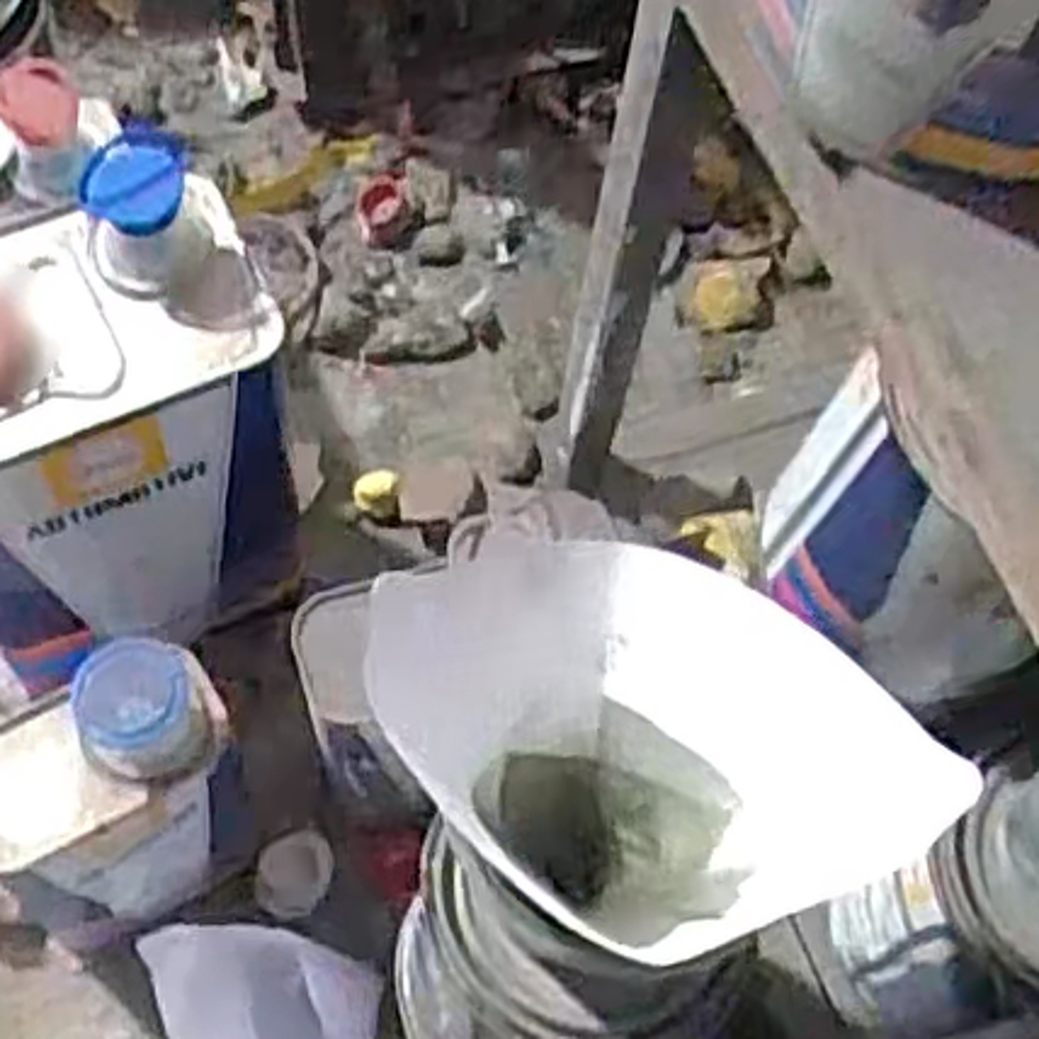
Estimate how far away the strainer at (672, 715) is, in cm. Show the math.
Endpoints: (383, 575), (787, 917)
Actual span: about 14.3 cm
Span in the image = sqrt((787 - 383)^2 + (917 - 575)^2) = 529 px
Focal length: about 1430 px
Distance from the camera = focal length * actual span / span in the image = 1430 * 14.3 / 529 = 38.7 cm
